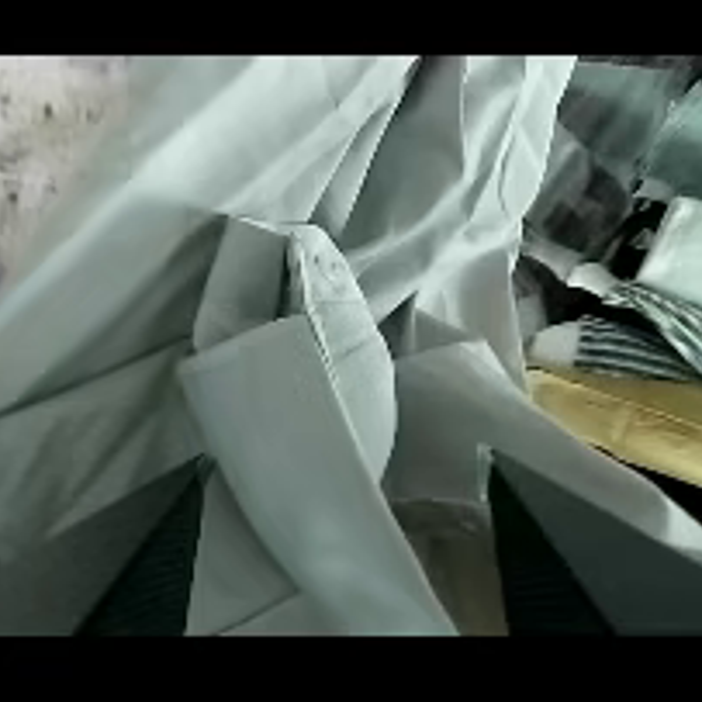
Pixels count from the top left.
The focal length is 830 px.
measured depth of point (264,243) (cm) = 26
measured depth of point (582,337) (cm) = 105
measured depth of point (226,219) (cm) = 26
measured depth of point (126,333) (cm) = 26
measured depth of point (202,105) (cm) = 22
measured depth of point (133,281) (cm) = 25
